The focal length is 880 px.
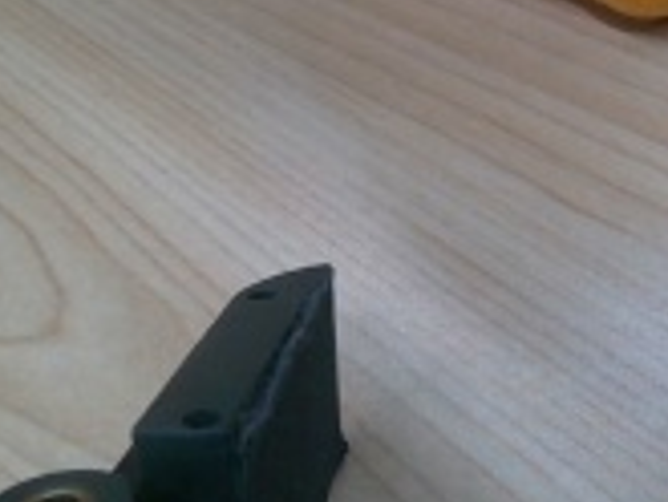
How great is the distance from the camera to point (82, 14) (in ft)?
0.523

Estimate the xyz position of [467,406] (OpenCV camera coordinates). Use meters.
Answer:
(0.017, 0.020, 0.110)

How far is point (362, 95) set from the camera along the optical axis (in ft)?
0.462

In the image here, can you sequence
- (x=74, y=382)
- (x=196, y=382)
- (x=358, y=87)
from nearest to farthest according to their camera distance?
(x=196, y=382) → (x=74, y=382) → (x=358, y=87)

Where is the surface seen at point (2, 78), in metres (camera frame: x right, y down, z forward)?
(-0.052, -0.028, 0.154)

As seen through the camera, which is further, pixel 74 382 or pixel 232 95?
pixel 232 95

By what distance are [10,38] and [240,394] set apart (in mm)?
110

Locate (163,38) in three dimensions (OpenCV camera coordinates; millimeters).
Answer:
(-27, -35, 154)

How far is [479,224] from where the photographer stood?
4.90 inches

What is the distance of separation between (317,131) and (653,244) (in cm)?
5.4

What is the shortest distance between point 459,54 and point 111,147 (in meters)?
0.056

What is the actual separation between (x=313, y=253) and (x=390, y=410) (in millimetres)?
27

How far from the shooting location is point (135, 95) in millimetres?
147

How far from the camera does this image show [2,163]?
0.472ft

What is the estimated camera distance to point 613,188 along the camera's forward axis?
0.124 metres

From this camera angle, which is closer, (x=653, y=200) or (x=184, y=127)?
(x=653, y=200)

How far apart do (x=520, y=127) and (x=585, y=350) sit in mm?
38

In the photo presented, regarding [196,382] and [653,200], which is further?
[653,200]

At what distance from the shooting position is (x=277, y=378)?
0.074 metres

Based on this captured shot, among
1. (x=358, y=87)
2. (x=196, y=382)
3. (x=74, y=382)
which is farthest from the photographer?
(x=358, y=87)

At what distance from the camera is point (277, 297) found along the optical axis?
0.088m

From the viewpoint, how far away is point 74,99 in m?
0.149

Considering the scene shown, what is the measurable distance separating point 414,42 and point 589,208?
43mm
